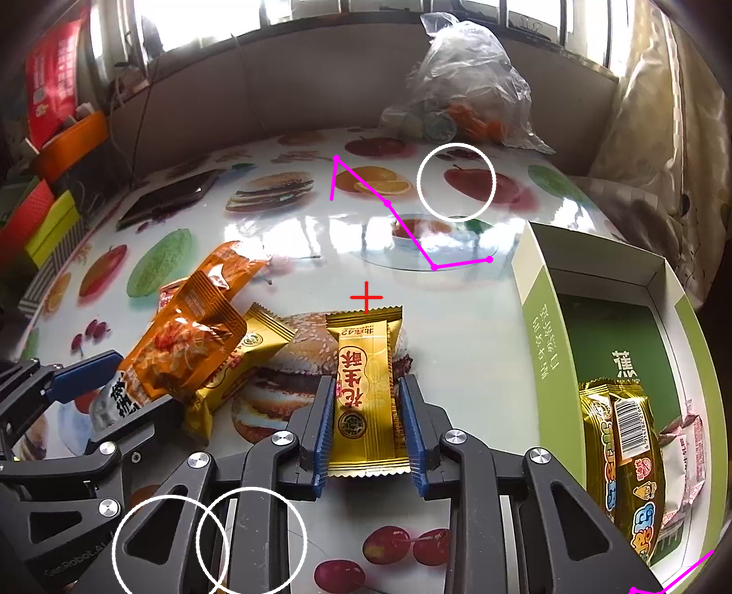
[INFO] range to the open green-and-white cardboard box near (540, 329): 12 cm
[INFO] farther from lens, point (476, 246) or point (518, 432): point (476, 246)
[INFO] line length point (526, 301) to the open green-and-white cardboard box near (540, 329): 3 cm
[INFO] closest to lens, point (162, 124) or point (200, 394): point (200, 394)
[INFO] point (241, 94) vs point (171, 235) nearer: point (171, 235)
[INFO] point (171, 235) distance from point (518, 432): 33 cm
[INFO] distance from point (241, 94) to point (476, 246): 48 cm
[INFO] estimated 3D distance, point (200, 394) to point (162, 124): 57 cm
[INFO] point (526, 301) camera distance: 14 cm
